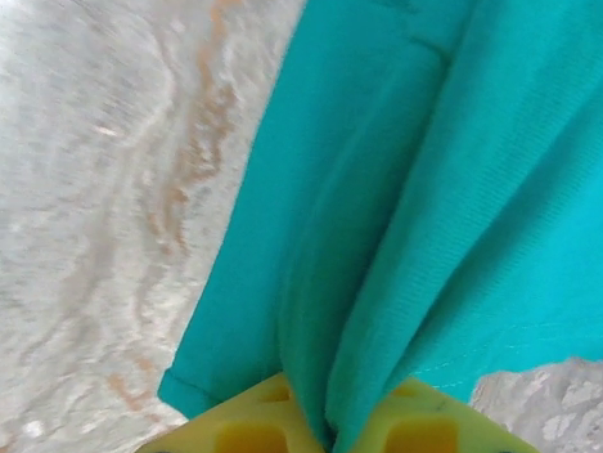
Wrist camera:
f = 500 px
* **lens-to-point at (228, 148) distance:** 147mm
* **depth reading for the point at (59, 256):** 144mm
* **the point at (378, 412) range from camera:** 75mm
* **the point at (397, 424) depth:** 72mm
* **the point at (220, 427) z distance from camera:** 72mm
